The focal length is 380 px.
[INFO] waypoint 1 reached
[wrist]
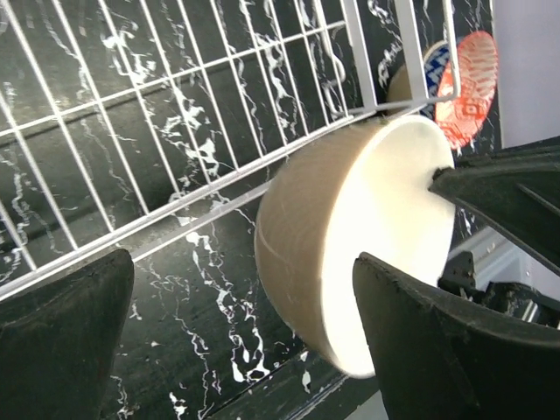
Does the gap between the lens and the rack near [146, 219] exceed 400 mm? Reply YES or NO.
NO
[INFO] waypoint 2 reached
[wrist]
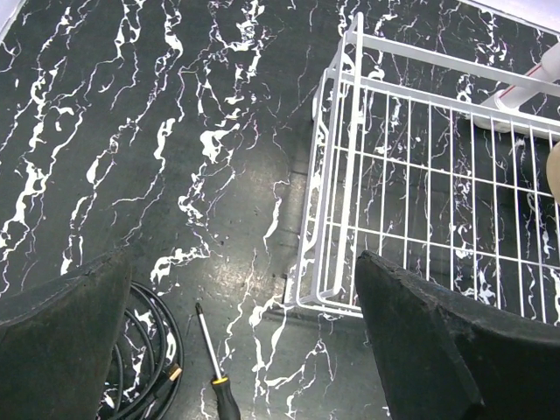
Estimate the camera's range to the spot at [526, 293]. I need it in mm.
462
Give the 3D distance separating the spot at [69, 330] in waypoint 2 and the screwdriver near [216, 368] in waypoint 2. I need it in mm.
280
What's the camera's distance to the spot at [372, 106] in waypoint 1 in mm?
368
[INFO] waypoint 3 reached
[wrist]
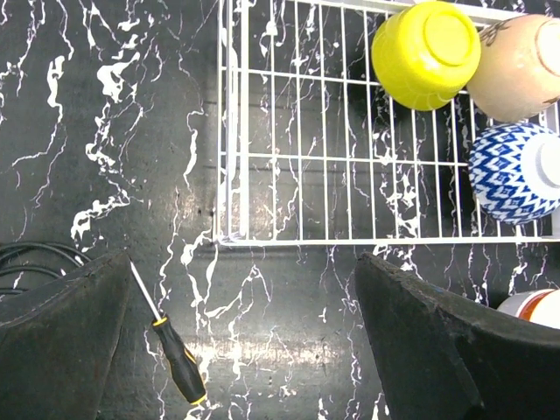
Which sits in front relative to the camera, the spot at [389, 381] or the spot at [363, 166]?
spot at [389, 381]
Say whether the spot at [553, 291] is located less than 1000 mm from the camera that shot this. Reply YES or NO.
YES
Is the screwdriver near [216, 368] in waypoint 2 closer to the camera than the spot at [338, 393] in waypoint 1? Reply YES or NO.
YES
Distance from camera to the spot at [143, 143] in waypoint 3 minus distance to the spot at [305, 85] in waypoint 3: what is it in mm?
-62
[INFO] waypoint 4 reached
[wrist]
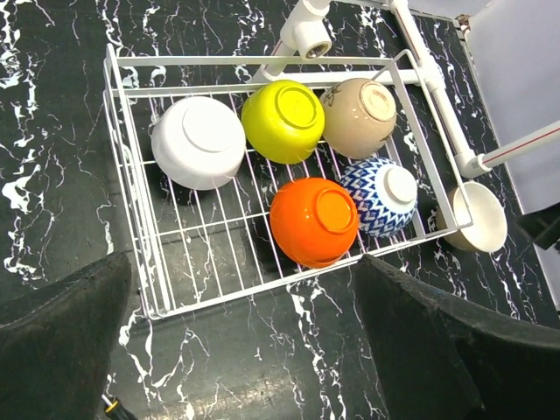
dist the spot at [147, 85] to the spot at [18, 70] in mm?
151
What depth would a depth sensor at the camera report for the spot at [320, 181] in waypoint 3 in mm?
430
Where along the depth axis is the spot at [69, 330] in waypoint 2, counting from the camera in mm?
94
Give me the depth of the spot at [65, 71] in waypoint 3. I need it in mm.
358
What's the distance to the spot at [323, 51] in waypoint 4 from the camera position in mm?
454
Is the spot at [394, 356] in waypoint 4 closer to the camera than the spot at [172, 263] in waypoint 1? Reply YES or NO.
YES
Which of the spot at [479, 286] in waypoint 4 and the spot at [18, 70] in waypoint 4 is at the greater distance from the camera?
spot at [479, 286] in waypoint 4
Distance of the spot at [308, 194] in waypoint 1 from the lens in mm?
143
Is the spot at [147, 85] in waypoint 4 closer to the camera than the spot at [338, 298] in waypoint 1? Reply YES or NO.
NO
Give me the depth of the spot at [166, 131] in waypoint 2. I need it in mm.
413
